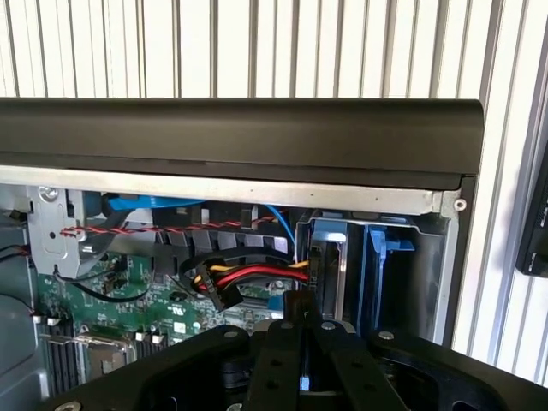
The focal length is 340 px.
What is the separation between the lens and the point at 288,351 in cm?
9.1

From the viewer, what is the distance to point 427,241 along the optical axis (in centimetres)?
18.5

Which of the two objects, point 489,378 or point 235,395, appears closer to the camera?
point 489,378

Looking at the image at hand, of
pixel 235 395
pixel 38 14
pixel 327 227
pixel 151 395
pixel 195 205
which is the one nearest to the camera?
pixel 151 395

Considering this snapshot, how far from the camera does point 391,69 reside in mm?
289

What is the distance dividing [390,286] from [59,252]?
0.857ft

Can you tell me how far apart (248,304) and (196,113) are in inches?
8.99

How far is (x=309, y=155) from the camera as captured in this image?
0.148m

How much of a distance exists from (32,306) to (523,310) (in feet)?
1.718

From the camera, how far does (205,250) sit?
25.4 centimetres

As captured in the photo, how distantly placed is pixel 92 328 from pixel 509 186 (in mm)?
460

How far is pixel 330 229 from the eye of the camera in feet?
0.533

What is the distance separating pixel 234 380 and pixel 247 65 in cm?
28.9

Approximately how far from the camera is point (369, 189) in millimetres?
146

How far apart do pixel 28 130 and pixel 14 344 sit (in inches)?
12.70

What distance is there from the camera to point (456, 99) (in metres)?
0.140

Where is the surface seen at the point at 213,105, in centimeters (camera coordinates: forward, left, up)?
(16.0, 2.9, 4.9)

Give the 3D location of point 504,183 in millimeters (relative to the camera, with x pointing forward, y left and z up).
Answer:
(285, -198, 22)

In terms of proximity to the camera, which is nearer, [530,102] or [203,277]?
[203,277]

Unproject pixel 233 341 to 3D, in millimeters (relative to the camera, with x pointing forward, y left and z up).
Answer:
(98, 12, -38)

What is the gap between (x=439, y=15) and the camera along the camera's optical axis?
0.273m

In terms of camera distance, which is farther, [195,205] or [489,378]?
[195,205]

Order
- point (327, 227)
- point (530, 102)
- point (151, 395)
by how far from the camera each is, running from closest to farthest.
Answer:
1. point (151, 395)
2. point (327, 227)
3. point (530, 102)
